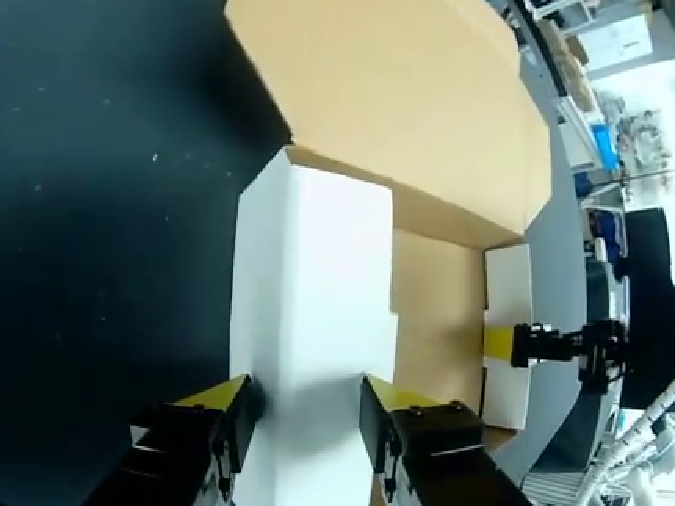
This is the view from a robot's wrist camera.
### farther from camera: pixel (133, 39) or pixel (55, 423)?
pixel (133, 39)

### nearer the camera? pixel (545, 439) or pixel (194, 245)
pixel (194, 245)

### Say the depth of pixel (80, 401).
approx. 0.084 m

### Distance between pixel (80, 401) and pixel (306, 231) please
approx. 0.105 m

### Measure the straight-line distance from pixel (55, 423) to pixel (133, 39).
approx. 0.169 m

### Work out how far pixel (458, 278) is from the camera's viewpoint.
approx. 0.219 m

